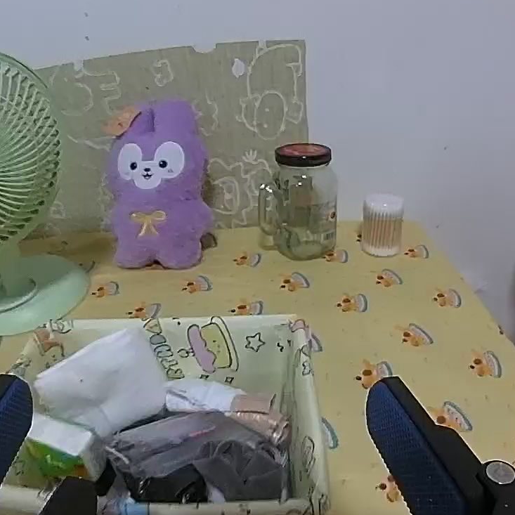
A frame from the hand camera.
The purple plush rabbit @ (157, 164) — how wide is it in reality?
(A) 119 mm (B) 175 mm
(A) 119 mm
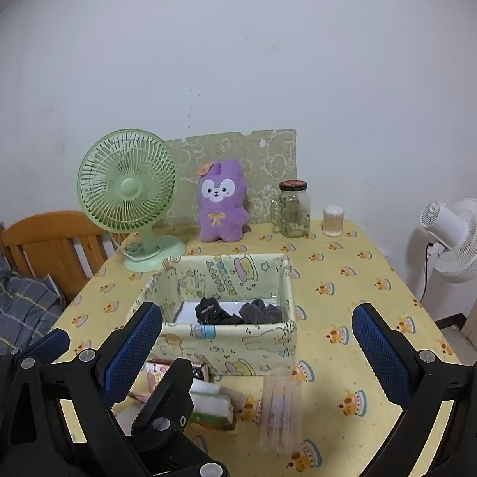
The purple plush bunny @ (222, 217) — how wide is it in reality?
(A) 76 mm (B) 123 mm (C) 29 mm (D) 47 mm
(B) 123 mm
